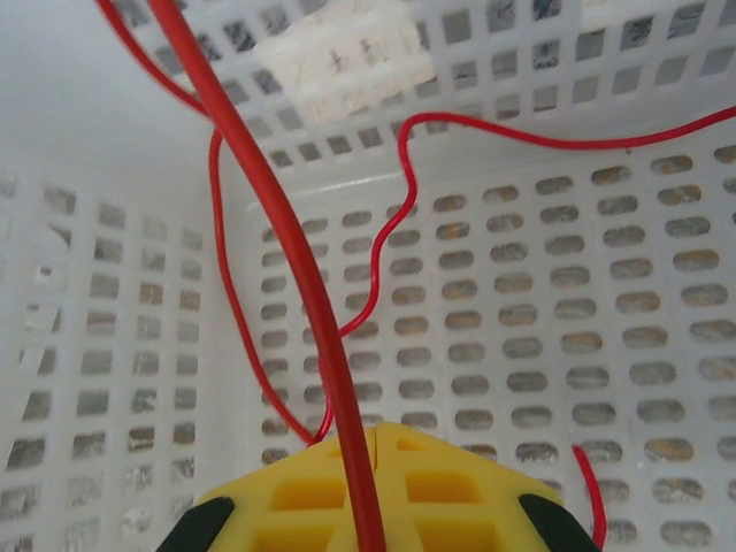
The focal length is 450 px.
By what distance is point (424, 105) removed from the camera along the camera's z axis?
0.422 feet

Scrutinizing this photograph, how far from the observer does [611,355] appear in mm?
120

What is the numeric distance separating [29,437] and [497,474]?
0.345ft

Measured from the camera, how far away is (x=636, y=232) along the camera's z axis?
0.12 meters

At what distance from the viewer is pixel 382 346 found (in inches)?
5.47

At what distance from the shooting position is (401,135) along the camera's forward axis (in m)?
0.14

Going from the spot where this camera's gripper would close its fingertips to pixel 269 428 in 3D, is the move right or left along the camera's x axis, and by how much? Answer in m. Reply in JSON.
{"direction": "left", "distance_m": 0.033}

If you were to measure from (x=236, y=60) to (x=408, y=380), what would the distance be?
103mm

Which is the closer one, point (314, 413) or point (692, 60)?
point (692, 60)

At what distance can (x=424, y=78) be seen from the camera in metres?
0.12

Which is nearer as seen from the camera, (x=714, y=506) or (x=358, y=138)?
(x=714, y=506)

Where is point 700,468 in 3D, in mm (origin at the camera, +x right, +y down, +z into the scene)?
(81, 47, 108)

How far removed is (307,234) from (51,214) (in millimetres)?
73

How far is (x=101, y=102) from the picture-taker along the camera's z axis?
121 millimetres

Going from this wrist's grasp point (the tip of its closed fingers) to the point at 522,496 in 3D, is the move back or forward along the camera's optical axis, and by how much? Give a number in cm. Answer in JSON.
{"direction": "back", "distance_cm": 3.1}

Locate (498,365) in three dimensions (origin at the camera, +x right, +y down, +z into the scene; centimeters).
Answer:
(3.7, 2.5, 12.8)

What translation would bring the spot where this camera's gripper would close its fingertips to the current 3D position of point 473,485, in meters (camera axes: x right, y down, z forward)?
(0.015, -0.003, -0.025)

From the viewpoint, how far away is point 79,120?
118mm

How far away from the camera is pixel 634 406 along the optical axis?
0.12m

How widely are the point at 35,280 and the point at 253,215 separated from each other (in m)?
0.07

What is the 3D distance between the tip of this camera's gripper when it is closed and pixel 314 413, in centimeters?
5.1

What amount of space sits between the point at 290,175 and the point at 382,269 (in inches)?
1.85

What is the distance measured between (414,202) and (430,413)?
65 millimetres

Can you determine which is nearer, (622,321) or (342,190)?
(622,321)

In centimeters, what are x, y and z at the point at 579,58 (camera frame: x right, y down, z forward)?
(5.3, -5.5, 11.2)
